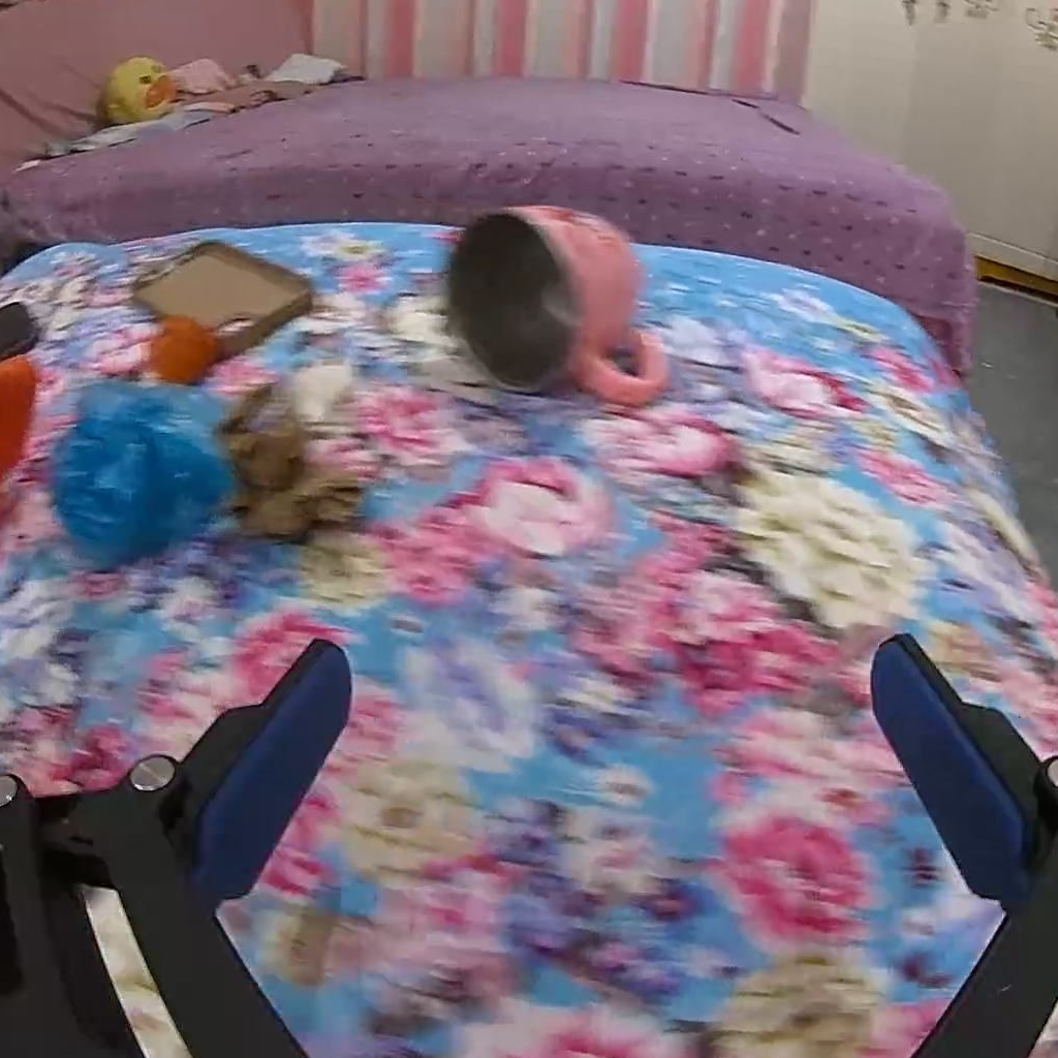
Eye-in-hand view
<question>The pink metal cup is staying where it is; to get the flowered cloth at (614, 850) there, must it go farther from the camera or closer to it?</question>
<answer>Farther</answer>
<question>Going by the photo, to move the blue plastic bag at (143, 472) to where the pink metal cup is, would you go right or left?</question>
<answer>Right</answer>
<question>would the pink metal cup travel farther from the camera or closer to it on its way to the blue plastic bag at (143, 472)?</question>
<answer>Closer</answer>
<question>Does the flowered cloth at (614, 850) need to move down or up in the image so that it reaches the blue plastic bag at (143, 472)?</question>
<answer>Up</answer>
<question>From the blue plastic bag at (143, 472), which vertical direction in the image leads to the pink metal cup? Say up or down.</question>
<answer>Up</answer>
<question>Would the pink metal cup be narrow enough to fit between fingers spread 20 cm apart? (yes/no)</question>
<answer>Yes</answer>
